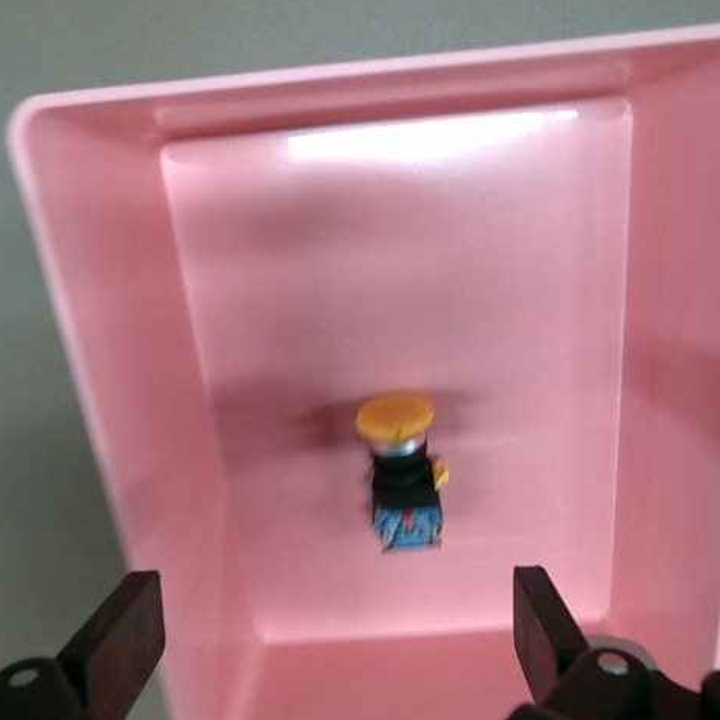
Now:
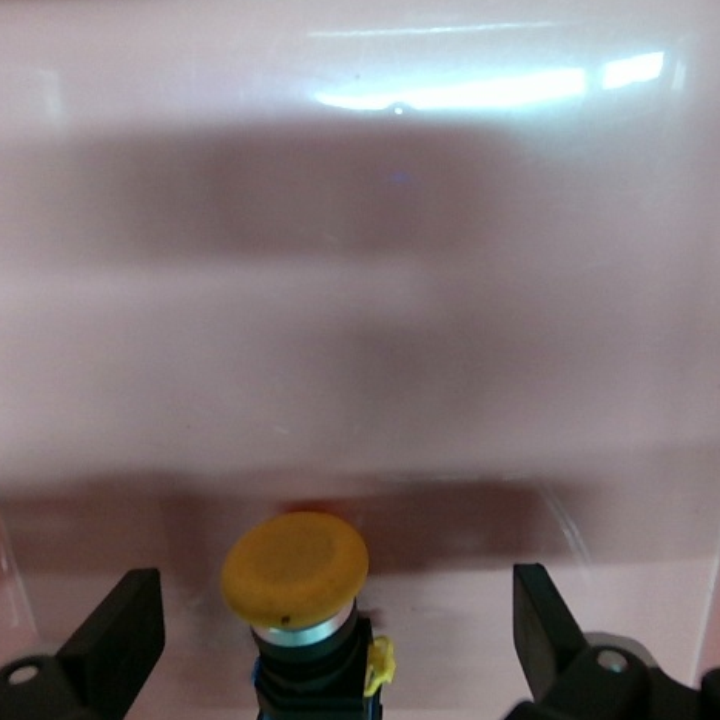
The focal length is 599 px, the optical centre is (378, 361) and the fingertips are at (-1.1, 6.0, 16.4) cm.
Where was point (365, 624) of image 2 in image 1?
[427, 459]
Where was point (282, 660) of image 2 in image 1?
[389, 466]
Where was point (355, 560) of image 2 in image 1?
[425, 410]
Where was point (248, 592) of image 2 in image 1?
[371, 426]
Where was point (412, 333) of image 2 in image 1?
[441, 289]
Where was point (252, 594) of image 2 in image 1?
[373, 427]
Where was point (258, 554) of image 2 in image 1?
[375, 408]
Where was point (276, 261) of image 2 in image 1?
[367, 254]
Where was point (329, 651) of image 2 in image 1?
[413, 461]
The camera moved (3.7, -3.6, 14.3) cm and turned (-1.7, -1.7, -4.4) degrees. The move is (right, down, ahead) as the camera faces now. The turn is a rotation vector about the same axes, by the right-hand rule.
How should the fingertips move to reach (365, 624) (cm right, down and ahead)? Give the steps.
Match in image 1: (427, 459)
Lens distortion: small
Corrected for the turn = (427, 459) rotated by (1.7, 1.7, 4.4) degrees = (438, 445)
Parallax in y = 445 - 624 = -179 px
Pixels from centre = 445 - 361 = 84 px
Depth = (focal length * move down - pixels from centre * move ahead) / parallax = (599 * (-3.6) - 84 * 14.3) / (-179) = (-2156.4 - 1201.2) / (-179) = -3357.6 / (-179) = 18.8 cm
Right of the camera = (x - centre x) * depth / focal length = (365 - 378) * 18.8 / 599 = -0.4 cm
Down from the camera = (y - centre y) * depth / focal length = (624 - 361) * 18.8 / 599 = 8.3 cm
From the fingertips = (right, down, depth) - fingertips = (-0.4, 8.3, 18.8) - (-1.1, 6.0, 16.4) = (0.7, 2.3, 2.4) cm
Would the fingertips close on that exact spot? no
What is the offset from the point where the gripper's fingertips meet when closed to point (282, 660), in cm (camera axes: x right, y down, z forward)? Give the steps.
Match in image 1: (389, 466)
Lens distortion: small
Corrected for the turn = (389, 466) rotated by (1.7, 1.7, 4.4) degrees = (399, 449)
Parallax in y = 449 - 660 = -211 px
Pixels from centre = 449 - 361 = 88 px
Depth = (focal length * move down - pixels from centre * move ahead) / parallax = (599 * (-3.6) - 88 * 14.3) / (-211) = (-2156.4 - 1258.4) / (-211) = -3414.8 / (-211) = 16.2 cm
Right of the camera = (x - centre x) * depth / focal length = (282 - 378) * 16.2 / 599 = -2.6 cm
Down from the camera = (y - centre y) * depth / focal length = (660 - 361) * 16.2 / 599 = 8.1 cm
From the fingertips = (right, down, depth) - fingertips = (-2.6, 8.1, 16.2) - (-1.1, 6.0, 16.4) = (-1.5, 2.1, -0.2) cm
Would the fingertips close on that exact spot? no
